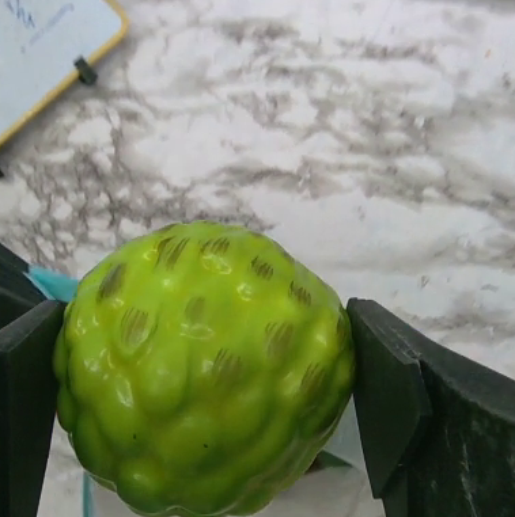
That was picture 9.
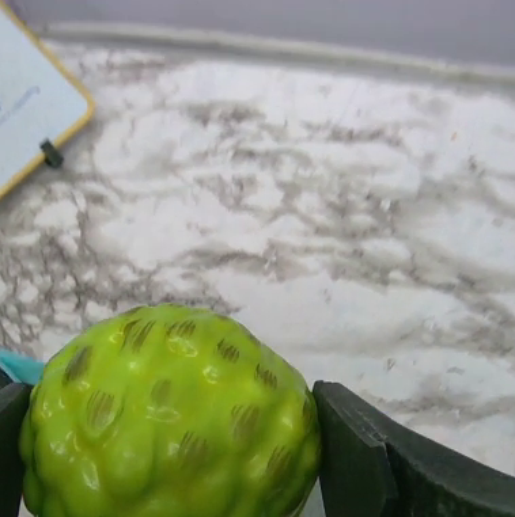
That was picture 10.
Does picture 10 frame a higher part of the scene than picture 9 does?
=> yes
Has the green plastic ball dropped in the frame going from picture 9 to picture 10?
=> yes
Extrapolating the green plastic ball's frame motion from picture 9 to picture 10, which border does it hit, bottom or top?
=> bottom
